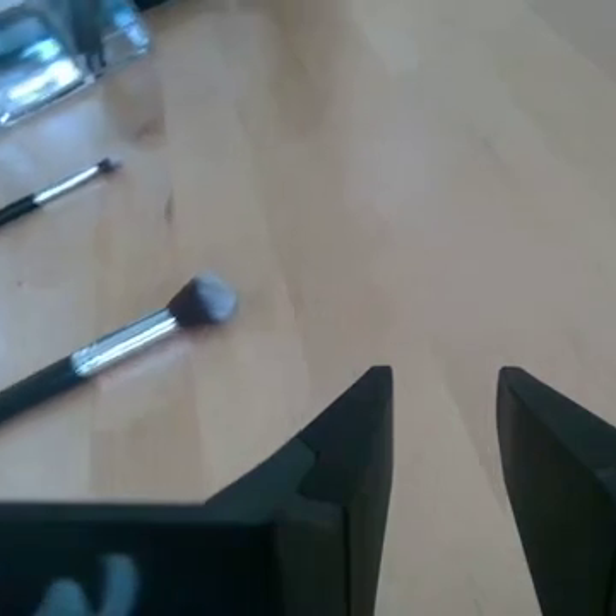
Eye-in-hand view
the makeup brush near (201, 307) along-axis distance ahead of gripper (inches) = 5.0
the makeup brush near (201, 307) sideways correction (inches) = 3.7 left
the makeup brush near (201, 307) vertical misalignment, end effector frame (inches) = 1.1 down
